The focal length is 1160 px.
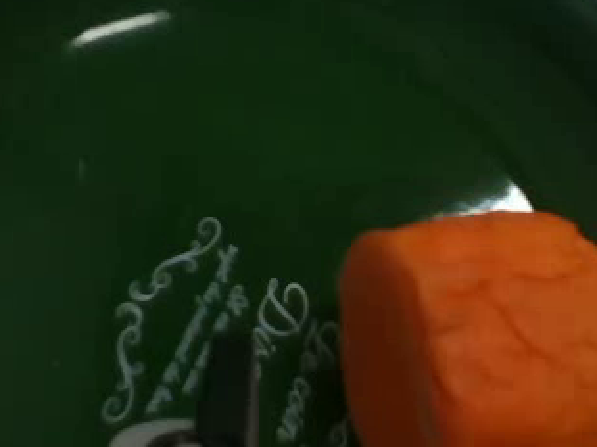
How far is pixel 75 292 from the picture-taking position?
27.4cm

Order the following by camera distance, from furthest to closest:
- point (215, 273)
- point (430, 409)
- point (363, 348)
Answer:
point (215, 273), point (363, 348), point (430, 409)

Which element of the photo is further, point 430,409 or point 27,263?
point 27,263

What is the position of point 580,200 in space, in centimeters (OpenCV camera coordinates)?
(6.9, -0.6, 28.2)

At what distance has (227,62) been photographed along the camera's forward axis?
0.961 ft

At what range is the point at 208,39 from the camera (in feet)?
0.962

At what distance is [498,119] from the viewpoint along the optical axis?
29.0 centimetres

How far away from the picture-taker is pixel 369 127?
291 mm

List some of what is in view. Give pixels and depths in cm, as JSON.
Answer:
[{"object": "orange lumpy block", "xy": [494, 357], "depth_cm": 22.0}, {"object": "dark green plate", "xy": [73, 177], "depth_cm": 28.2}]

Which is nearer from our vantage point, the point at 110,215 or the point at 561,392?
the point at 561,392

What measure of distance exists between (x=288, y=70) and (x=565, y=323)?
0.104 meters

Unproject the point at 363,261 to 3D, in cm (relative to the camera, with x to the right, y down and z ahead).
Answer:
(1.4, 0.8, 24.2)

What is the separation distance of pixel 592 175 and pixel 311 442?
0.304ft

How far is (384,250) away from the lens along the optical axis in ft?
0.767

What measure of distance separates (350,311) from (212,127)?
0.065 meters

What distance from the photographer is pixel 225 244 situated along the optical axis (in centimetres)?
28.1

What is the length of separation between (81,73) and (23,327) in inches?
2.50

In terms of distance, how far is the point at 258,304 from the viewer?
0.277 meters
